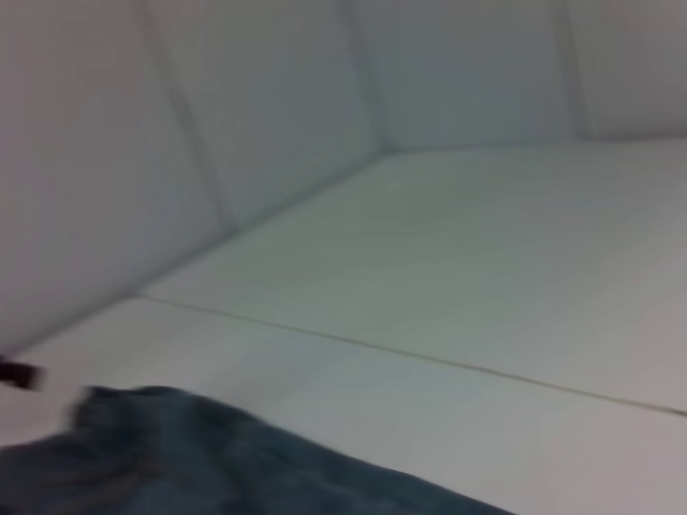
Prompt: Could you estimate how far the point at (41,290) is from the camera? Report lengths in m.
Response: 0.872 meters from the camera.

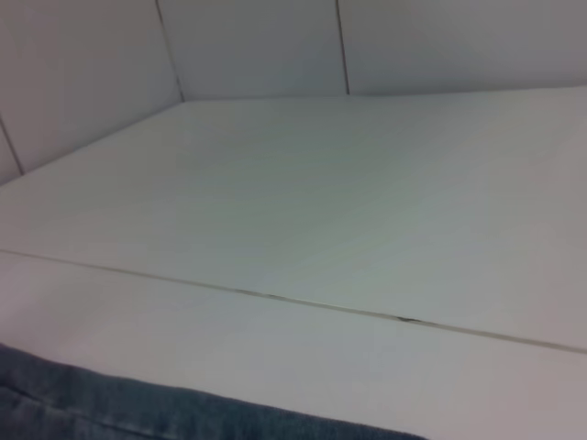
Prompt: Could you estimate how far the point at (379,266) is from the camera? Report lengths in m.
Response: 0.493 meters from the camera.

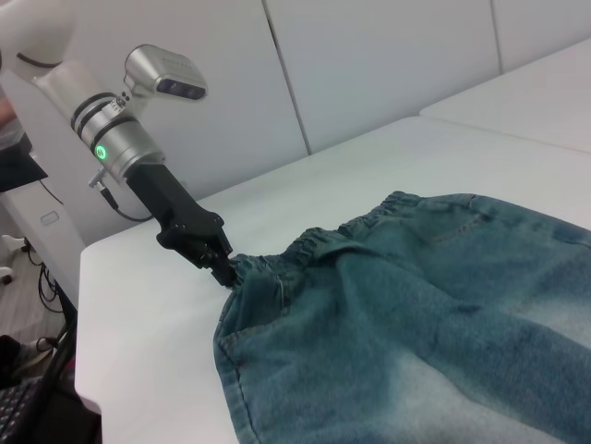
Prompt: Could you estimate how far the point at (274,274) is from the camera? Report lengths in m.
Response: 0.584 meters from the camera.

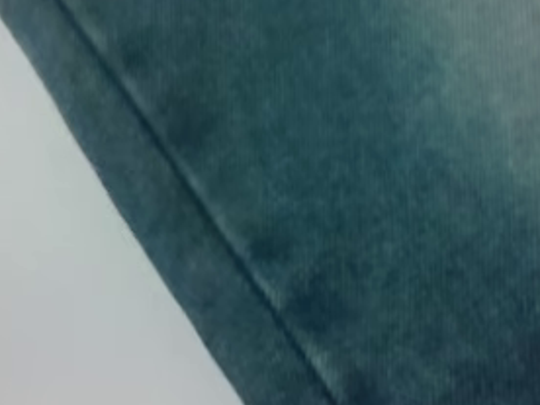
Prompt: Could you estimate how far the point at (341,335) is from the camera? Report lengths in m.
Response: 0.219 meters from the camera.

